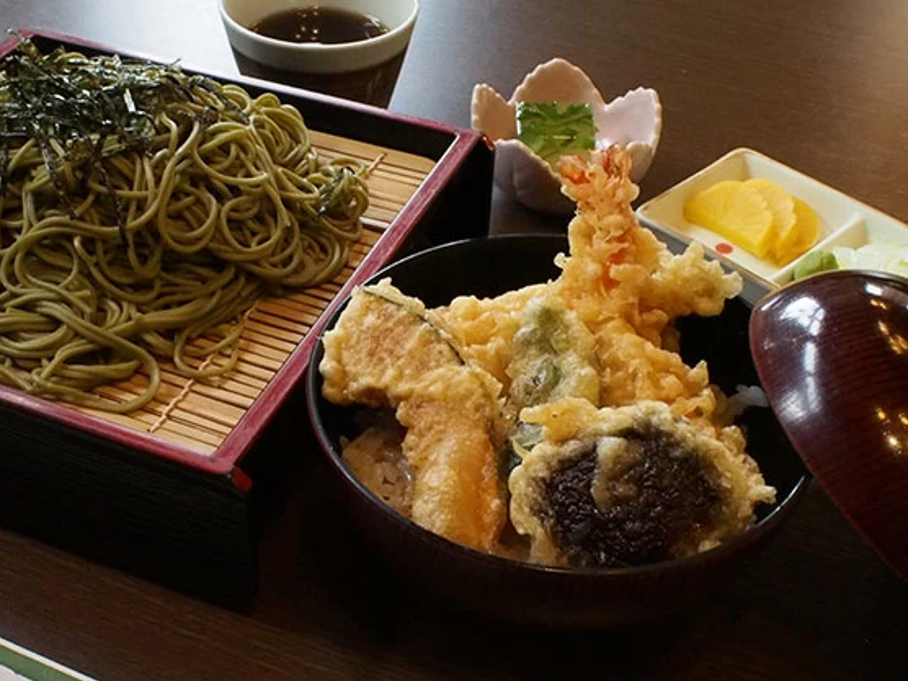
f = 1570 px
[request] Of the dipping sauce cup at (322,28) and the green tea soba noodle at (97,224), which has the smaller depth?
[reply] the green tea soba noodle
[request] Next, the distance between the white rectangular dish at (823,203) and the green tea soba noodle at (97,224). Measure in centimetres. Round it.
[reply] about 27 centimetres
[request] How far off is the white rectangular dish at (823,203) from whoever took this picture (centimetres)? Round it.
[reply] about 58 centimetres
